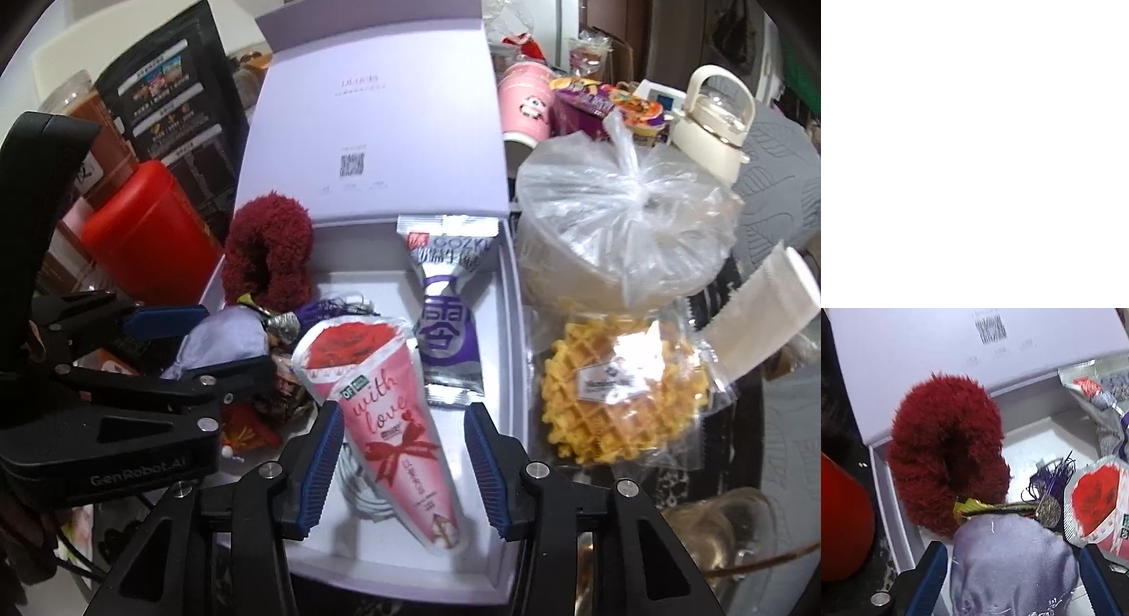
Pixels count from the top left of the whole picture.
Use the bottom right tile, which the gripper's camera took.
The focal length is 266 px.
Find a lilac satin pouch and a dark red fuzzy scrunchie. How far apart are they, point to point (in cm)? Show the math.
Lilac satin pouch: pixel (1012, 570), depth ≈ 10.5 cm
Dark red fuzzy scrunchie: pixel (947, 453), depth ≈ 14.5 cm
Gap in the image plane ≈ 6.3 cm
Depth gap = 14.5 - 10.5 = 4.0 cm
Straight-line distance = √(gap in the image plane² + depth gap²) = √(6.3² + 4.0²) = 7.5 cm
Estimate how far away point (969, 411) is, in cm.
13.4
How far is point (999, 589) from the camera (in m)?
0.101
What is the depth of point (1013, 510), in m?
0.138
